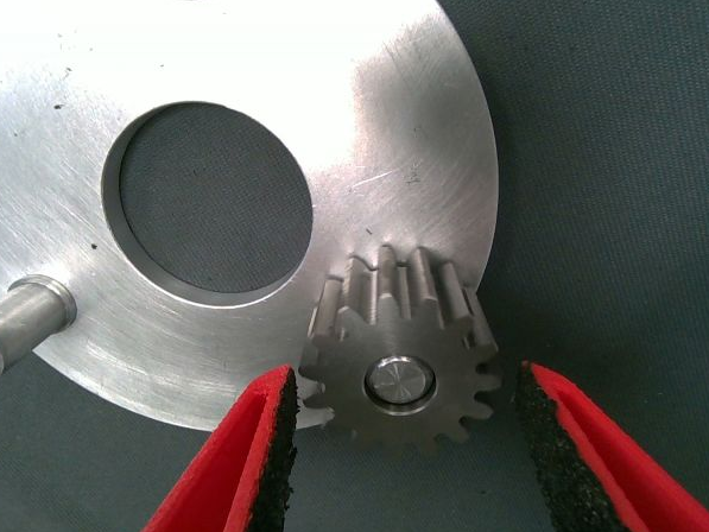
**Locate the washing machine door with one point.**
The camera can't see the washing machine door from here.

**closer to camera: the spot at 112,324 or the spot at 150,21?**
the spot at 150,21

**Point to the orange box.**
No orange box in view, so I can't say.

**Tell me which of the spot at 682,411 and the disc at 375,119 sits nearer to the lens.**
the disc at 375,119

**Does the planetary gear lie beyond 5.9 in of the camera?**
no

